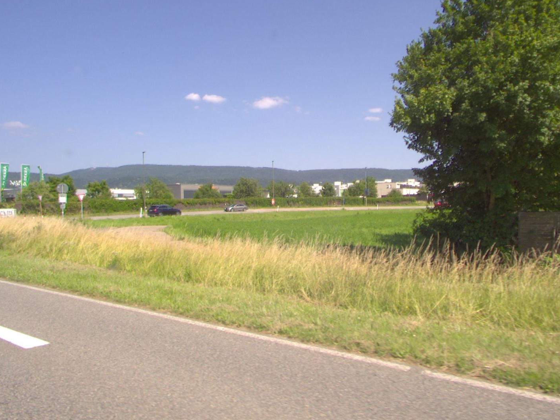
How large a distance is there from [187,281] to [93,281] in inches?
72.9

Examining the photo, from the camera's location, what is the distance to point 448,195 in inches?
508

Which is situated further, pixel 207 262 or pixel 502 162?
pixel 502 162

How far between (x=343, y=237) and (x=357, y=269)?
15.9 meters

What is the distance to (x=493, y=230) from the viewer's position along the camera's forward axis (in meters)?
11.9

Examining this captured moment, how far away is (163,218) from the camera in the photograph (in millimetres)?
46558

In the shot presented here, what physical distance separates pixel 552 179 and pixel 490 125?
10.1 feet

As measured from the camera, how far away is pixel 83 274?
29.8 feet

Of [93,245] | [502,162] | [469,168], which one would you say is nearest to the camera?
[469,168]

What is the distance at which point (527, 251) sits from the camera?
1155 cm

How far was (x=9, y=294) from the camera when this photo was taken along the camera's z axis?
7373mm

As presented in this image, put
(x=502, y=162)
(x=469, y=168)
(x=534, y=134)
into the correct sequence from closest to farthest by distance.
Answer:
(x=534, y=134), (x=469, y=168), (x=502, y=162)

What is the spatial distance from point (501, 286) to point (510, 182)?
522 centimetres

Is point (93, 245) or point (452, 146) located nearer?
point (452, 146)

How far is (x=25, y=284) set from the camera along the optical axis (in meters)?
8.36

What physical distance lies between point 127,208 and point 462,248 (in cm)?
6367

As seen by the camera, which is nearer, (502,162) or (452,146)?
(452,146)

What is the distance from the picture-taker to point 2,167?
251 ft

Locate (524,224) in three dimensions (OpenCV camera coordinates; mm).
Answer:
(7641, 442, 11603)

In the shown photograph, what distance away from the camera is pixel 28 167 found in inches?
3119

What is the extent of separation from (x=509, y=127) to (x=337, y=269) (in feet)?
21.6

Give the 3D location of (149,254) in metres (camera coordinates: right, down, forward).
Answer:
(-3.47, 1.15, 10.69)

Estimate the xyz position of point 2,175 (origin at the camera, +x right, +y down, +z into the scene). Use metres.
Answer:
(-51.50, -6.20, 76.50)
